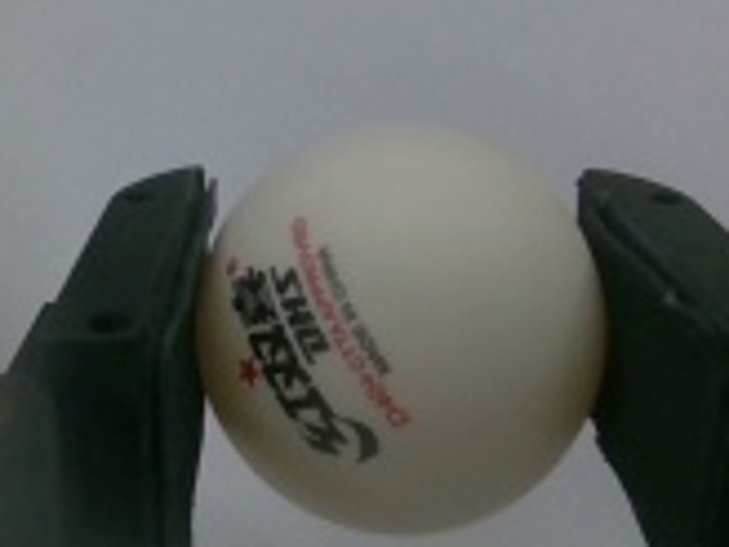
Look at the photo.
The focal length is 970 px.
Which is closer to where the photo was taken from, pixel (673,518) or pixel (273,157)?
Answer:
pixel (673,518)
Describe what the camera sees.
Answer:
A white ball with black and red printing on it sits between two dark gripper fingers, one on the left and one on the right. The background is plain, pale grey, and nothing else is in view. The picture is a little blurry.
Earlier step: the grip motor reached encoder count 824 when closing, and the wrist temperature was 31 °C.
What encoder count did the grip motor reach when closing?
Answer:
824 counts
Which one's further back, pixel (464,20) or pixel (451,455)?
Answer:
pixel (464,20)
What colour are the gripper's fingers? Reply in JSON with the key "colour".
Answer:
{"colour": "black"}
